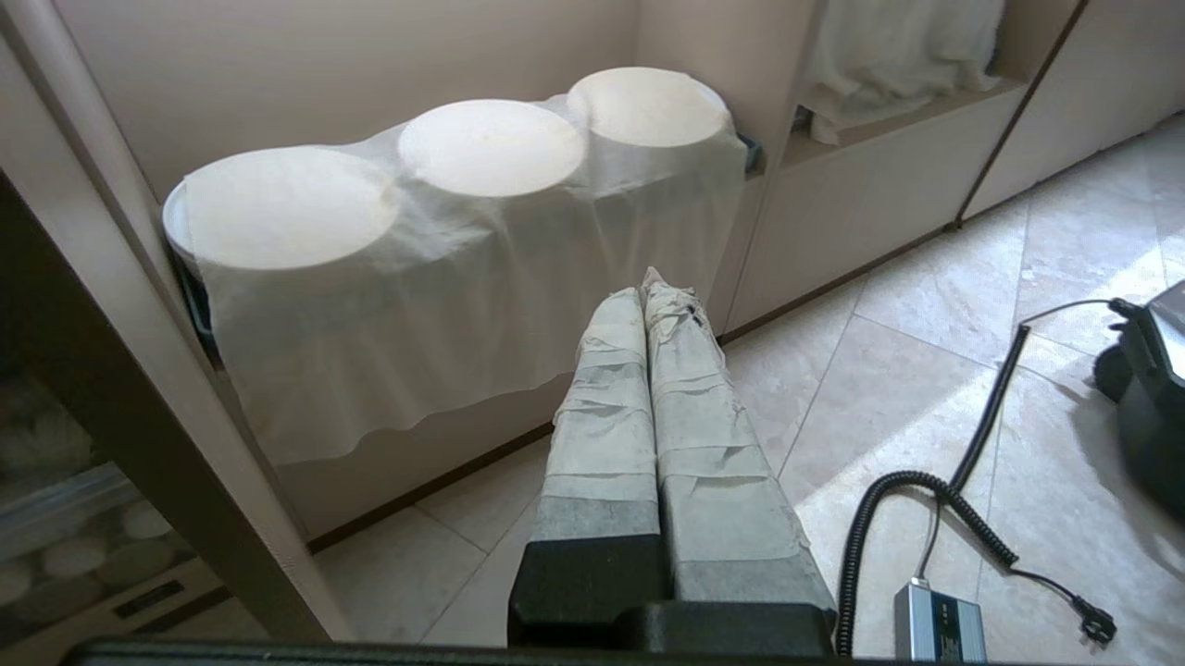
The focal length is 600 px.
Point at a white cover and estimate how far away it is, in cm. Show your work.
Position in the image: (480, 175)
Endpoints: (397, 149), (586, 149)
Span in the image = 586 - 397 = 189 px
True span ≈ 25.0 cm
Depth = focal length * true span / span in the image = 600 * 25.0 / 189 = 79.4 cm
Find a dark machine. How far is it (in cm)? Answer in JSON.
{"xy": [1148, 389], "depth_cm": 104.5}
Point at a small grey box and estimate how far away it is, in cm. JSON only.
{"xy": [935, 629], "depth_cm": 80.9}
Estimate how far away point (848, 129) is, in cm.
106.7
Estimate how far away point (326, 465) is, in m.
0.78
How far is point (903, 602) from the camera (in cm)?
85.5
